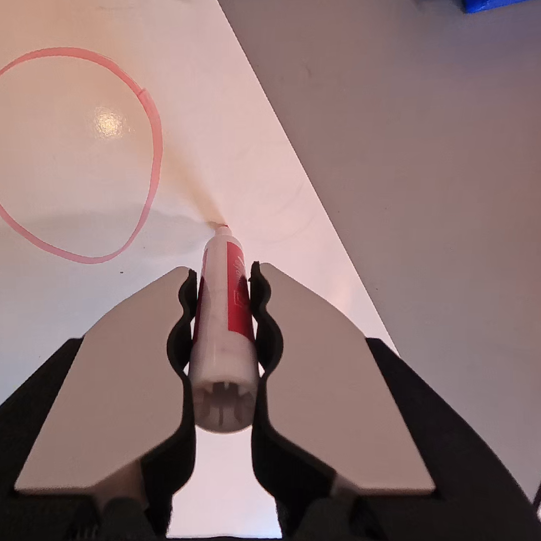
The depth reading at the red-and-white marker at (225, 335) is 3.8 in.
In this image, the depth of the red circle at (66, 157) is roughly 6.6 in.
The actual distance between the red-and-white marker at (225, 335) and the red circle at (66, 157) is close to 5.0 in.
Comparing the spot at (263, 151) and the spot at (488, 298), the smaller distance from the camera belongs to the spot at (263, 151).
